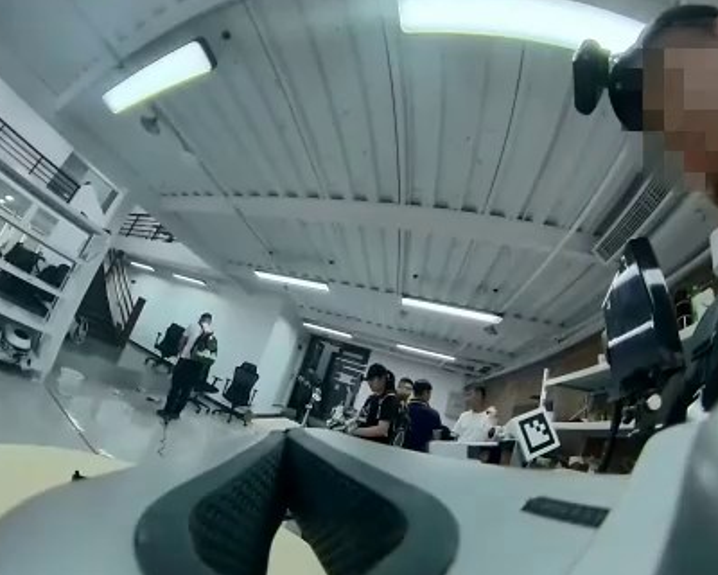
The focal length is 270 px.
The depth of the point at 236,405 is 4.09 m.
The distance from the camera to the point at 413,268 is 3.58 m.
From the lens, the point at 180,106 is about 1.71 m away.
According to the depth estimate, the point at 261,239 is 3.72 m from the camera.
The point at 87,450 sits 1.25 m from the camera.
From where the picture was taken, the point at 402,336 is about 5.09 m away.
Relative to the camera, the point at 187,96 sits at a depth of 1.62 m.
